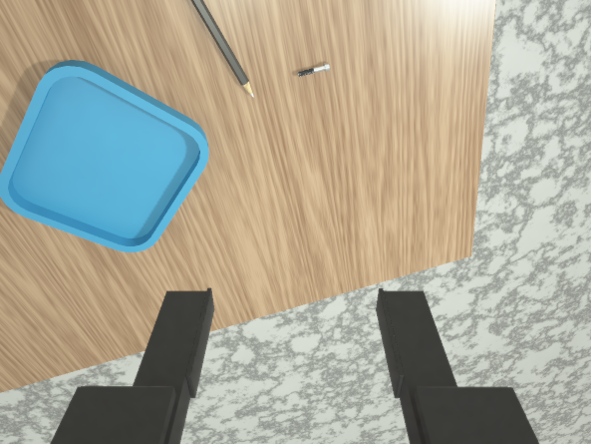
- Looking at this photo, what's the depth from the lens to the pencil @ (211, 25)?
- 360mm
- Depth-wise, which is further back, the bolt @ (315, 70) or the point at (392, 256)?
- the point at (392, 256)
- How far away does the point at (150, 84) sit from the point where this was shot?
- 383mm
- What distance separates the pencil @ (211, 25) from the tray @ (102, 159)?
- 158mm
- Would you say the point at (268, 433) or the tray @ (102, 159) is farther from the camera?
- the point at (268, 433)
